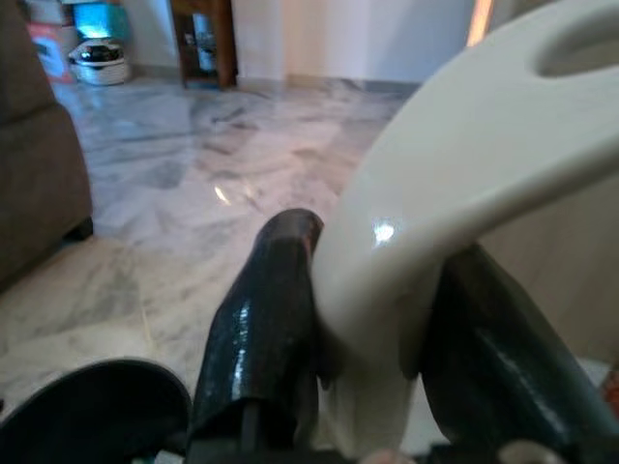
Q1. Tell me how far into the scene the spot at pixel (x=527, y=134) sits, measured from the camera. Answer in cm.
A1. 6.7 centimeters

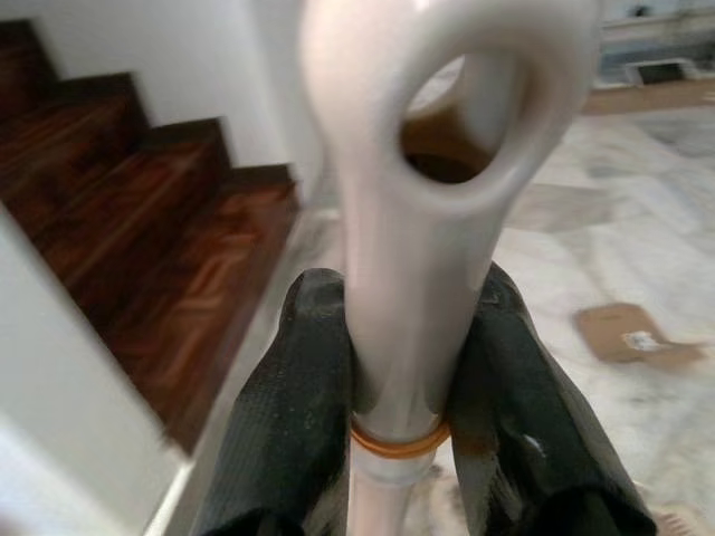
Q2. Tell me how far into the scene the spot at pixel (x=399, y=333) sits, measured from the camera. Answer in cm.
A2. 6.7 centimeters

